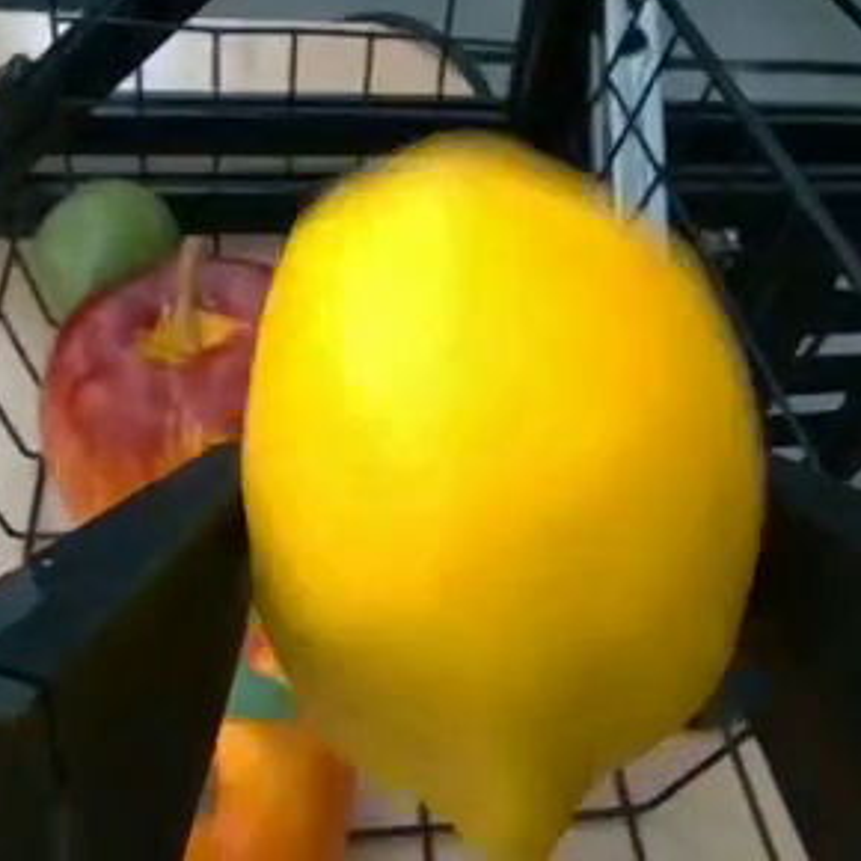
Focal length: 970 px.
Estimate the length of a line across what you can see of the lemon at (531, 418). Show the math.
Physical span ~ 5.5 cm
Edge pixels: (321, 726), (656, 236)
Span in pixels = sqrt((656 - 321)**2 + (726 - 236)**2) = 594 px
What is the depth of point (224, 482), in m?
0.10
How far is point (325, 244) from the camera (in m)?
0.09
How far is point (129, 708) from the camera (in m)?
0.07
